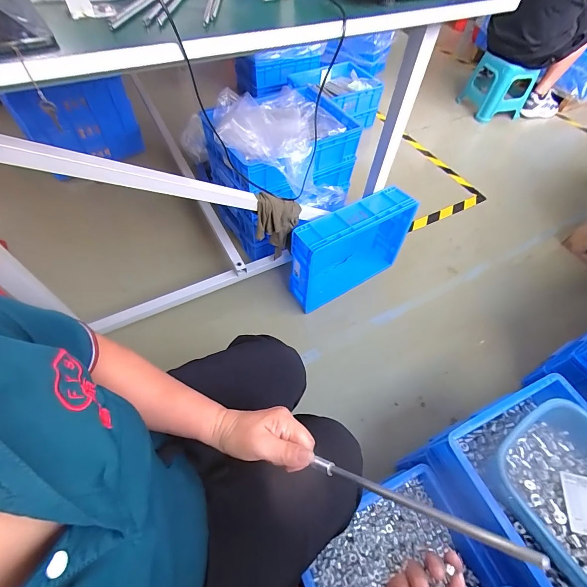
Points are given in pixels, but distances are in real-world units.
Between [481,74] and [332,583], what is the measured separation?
7.695ft

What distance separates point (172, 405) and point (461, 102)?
2206 mm

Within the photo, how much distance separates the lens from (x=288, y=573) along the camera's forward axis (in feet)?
1.31

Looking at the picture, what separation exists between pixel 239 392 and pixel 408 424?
0.58 meters

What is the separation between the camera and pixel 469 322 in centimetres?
108.0

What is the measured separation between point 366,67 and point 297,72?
54.8 centimetres

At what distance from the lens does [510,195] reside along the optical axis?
6.874 feet

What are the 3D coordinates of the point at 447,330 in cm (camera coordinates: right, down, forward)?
(51.4, 12.4, 105.6)

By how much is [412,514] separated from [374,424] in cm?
27.5

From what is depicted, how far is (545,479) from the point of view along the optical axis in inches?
22.59

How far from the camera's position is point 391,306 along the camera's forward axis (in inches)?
43.68

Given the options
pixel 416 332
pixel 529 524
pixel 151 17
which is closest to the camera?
pixel 151 17

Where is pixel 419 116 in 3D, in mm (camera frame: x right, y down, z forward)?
(663, -933, 1667)

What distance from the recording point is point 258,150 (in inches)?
33.60

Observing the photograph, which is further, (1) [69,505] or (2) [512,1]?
(2) [512,1]

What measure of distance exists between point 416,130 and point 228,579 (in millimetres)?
1954

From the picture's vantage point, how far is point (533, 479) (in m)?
0.57

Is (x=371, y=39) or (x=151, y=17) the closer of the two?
(x=151, y=17)

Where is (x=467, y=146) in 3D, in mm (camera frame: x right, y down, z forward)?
(1016, -857, 1848)

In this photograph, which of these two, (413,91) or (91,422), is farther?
(413,91)

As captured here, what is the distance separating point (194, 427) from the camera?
37.0 cm

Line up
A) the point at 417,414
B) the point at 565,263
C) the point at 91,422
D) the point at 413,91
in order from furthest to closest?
1. the point at 565,263
2. the point at 417,414
3. the point at 413,91
4. the point at 91,422

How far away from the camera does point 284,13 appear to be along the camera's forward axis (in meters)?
0.57
